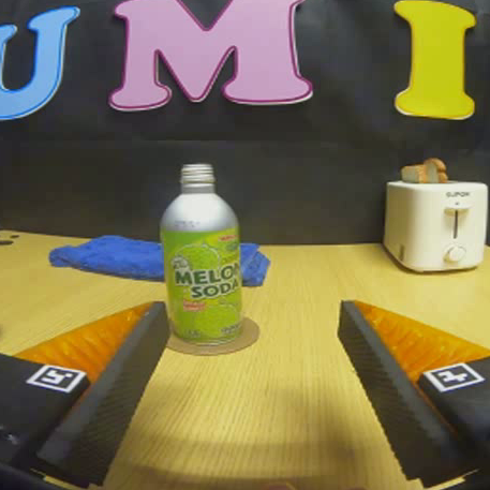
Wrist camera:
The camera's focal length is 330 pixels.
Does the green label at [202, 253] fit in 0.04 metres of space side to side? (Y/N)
N
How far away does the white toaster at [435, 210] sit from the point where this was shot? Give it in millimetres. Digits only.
384
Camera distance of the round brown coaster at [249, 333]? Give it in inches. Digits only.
10.8
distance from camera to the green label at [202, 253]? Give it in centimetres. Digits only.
24.0
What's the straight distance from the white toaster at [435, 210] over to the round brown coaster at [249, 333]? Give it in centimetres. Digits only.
29.8
